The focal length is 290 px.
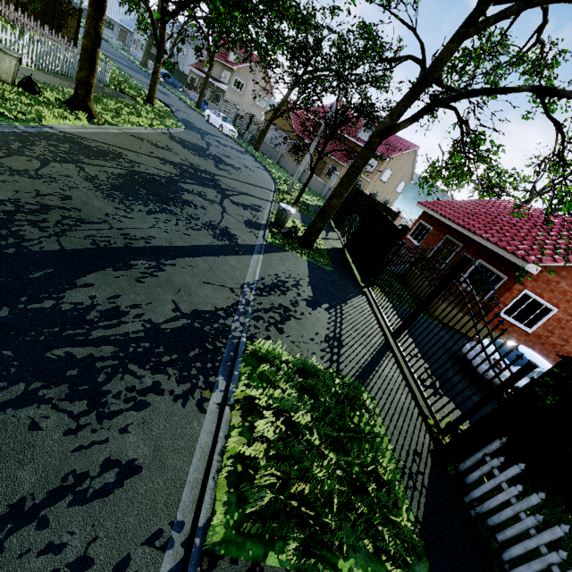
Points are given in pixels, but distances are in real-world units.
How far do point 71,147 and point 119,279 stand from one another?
232 inches

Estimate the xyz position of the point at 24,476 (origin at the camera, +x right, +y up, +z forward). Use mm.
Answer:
(-2185, -1595, 2391)

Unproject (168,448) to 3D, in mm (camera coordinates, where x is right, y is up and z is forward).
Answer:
(-1289, -1779, 3137)

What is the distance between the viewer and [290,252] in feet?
33.2

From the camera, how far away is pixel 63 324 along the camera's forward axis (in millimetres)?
3646

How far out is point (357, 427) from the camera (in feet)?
15.5

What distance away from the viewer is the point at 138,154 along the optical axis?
10383mm

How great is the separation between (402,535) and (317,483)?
4.07ft

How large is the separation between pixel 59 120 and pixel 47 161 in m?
3.61

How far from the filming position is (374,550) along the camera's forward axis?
10.8 feet

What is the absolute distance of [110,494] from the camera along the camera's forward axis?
102 inches

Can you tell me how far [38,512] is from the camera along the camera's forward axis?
227 cm

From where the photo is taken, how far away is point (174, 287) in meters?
5.38

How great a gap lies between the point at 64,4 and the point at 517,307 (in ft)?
110

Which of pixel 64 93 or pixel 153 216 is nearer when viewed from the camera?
pixel 153 216

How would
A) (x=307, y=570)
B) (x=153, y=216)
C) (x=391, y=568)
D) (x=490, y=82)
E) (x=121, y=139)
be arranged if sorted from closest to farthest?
(x=307, y=570) < (x=391, y=568) < (x=153, y=216) < (x=121, y=139) < (x=490, y=82)

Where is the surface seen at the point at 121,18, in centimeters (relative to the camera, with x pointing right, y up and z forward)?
(-3157, 5154, 5506)

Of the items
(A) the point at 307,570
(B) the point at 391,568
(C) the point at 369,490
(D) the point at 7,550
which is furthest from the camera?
(C) the point at 369,490

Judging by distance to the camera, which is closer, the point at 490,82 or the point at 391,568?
the point at 391,568

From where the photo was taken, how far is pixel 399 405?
584 centimetres

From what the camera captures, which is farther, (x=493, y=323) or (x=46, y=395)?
(x=493, y=323)

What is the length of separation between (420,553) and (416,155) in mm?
42058

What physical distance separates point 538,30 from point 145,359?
18.1 metres
